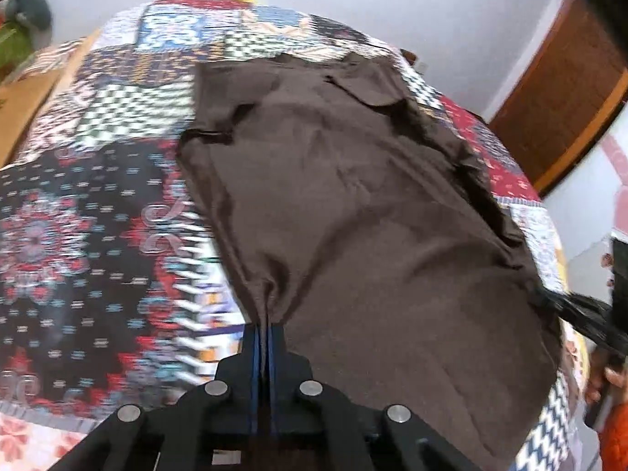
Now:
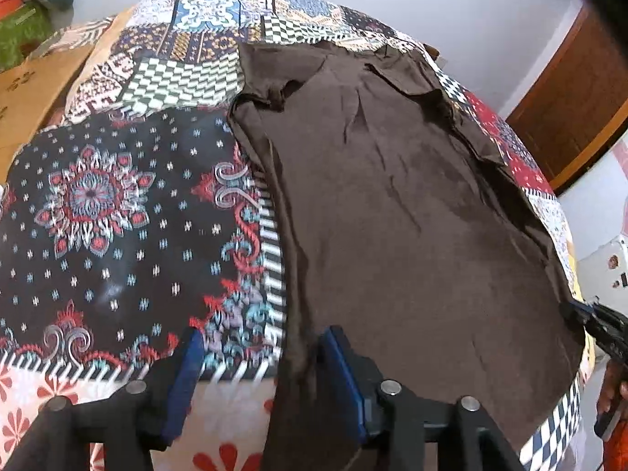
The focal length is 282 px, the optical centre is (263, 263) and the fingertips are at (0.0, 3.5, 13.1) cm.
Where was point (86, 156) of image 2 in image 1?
[32, 200]
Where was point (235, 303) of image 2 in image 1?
[149, 362]
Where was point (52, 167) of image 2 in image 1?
[3, 212]
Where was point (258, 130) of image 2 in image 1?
[202, 169]
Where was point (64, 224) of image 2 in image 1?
[13, 271]
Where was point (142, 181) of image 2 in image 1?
[82, 225]
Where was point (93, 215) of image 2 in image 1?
[36, 263]
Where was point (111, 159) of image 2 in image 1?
[55, 202]
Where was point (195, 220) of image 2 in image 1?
[125, 268]
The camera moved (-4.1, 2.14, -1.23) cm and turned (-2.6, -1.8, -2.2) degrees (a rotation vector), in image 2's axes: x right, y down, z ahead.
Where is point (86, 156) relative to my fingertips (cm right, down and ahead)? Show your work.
Same point in image 1: (32, 200)
Lens distortion: too large to triangulate
Depth ~ 19.8 cm
Right of the camera ~ -15.6 cm
Down from the camera ~ -9.4 cm
Offset = (right, down, depth) - fingertips = (-15.6, -9.4, 19.8) - (0.0, 3.5, 13.1) = (-15.6, -12.9, 6.7) cm
Between the fingers? no
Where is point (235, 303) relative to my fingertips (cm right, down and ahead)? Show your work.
Same point in image 1: (149, 362)
Lens distortion: too large to triangulate
Depth ~ 14.4 cm
Right of the camera = (x - centre x) * depth / focal length = (235 - 263) * 14.4 / 282 = -1.4 cm
Down from the camera = (y - centre y) * depth / focal length = (303 - 263) * 14.4 / 282 = 2.0 cm
Offset = (right, down, depth) - fingertips = (-1.4, 2.0, 14.4) - (0.0, 3.5, 13.1) = (-1.4, -1.5, 1.3) cm
Between the fingers? no
